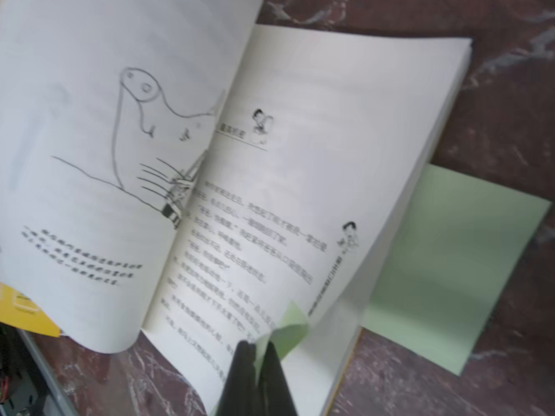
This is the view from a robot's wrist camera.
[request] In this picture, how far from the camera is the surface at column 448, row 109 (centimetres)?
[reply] 12.9 cm
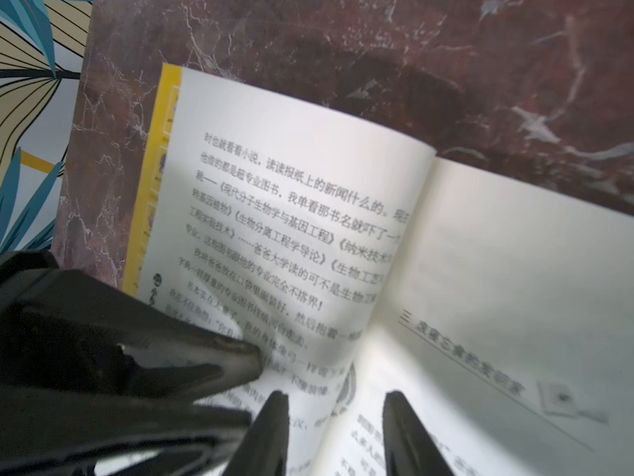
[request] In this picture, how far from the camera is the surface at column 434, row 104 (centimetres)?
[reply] 12.8 cm
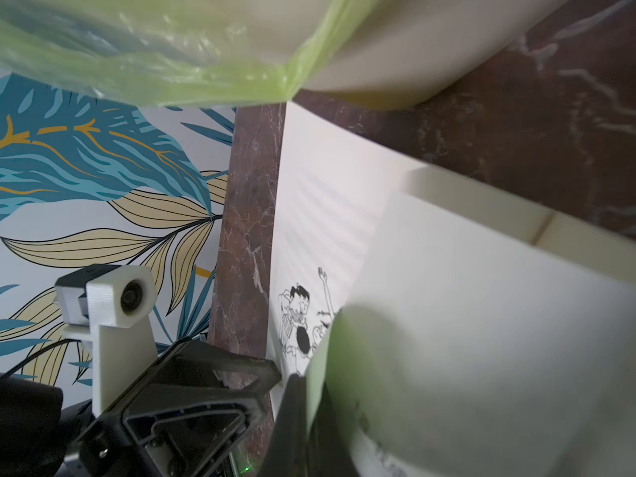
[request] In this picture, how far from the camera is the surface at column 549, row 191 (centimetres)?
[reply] 10.7 cm
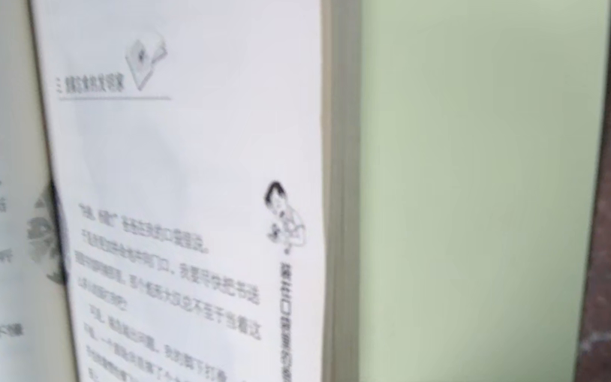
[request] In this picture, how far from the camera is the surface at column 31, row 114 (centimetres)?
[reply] 18.0 cm
